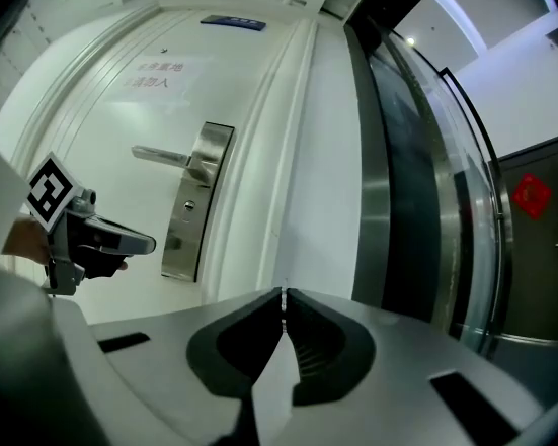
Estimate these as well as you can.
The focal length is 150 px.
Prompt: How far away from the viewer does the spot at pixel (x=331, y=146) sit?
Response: I'd estimate 31.7cm.

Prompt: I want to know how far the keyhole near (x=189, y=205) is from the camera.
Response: Depth: 26.0cm.

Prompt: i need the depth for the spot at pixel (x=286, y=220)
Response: Approximately 27.4cm.

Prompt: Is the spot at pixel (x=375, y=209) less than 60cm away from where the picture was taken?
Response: yes

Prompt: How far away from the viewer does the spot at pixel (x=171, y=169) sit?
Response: It's roughly 26.9cm from the lens.

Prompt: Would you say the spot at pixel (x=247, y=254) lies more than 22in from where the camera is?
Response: no

